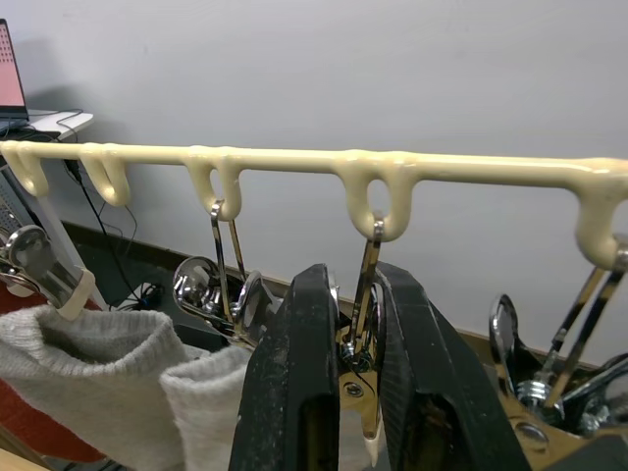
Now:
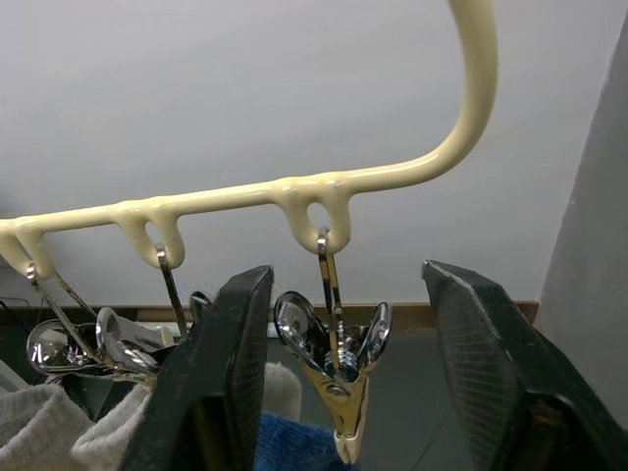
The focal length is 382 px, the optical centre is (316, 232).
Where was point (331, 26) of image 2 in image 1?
[469, 28]
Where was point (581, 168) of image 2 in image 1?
out of view
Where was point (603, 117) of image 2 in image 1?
out of view
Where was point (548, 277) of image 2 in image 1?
out of view
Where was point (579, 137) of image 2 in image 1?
out of view
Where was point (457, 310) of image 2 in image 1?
on the gripper
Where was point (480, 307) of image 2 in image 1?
on the gripper
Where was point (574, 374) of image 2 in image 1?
on the gripper
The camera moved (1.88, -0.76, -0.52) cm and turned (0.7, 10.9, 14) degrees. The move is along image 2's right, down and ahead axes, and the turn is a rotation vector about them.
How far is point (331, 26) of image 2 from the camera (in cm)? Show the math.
Same point in image 1: (469, 28)
Lens distortion: small
Corrected for the turn = (469, 28) rotated by (-0.7, -10.9, -14) degrees = (340, 22)
Parallax in x = 340 - 331 = 9 px, too small to triangulate
Depth ≈ 65.9 cm
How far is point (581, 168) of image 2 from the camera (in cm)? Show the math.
Same point in image 1: out of view, so can't triangulate
Depth ≈ 72.1 cm
